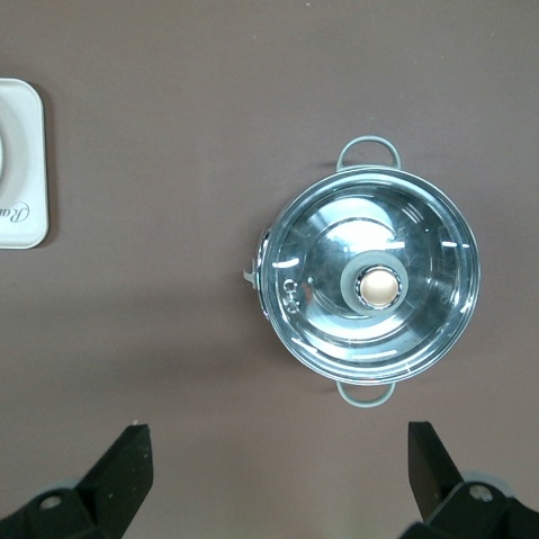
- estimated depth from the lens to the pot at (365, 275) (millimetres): 426
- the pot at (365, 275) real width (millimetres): 241
